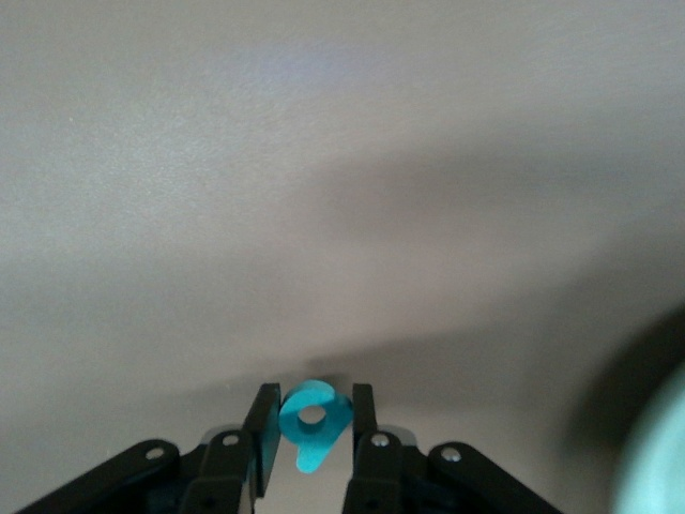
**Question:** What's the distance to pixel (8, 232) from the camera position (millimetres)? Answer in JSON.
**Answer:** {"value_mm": 173}

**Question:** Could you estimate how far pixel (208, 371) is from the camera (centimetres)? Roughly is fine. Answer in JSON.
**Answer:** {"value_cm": 18}

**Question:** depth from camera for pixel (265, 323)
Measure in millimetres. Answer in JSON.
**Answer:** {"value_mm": 173}

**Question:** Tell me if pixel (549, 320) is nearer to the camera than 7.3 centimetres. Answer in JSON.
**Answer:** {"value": false}

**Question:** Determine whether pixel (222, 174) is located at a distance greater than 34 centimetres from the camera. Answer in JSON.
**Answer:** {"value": false}

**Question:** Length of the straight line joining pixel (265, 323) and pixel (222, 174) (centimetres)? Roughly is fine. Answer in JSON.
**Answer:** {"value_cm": 6}

